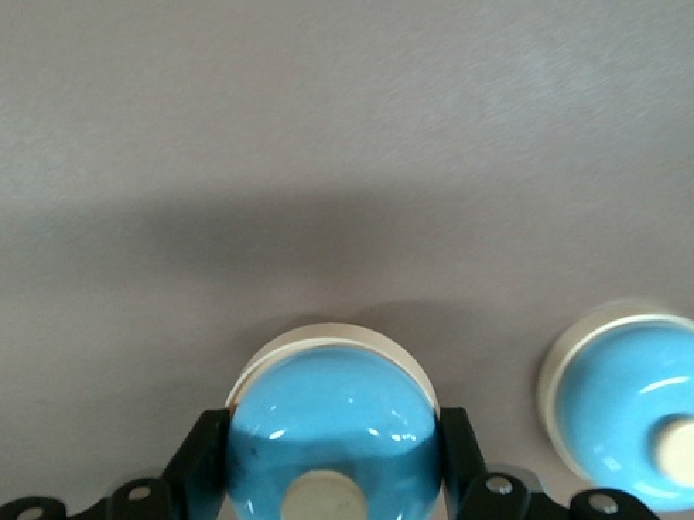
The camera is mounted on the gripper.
Work out whether the blue bell @ x=324, y=451 or pixel x=655, y=503 is the more distant one.
=> Pixel x=655, y=503.
Are the camera and pixel x=557, y=157 separated by more than 90 millimeters?
=> Yes.
Need to know if pixel x=566, y=517 is further from the camera than pixel x=594, y=132.
=> No.
Depth to pixel x=499, y=297, please. A rough figure will do.
=> ~185 millimeters.
Has pixel x=689, y=93 got more than 340 millimeters of space between it and the camera?
=> No.
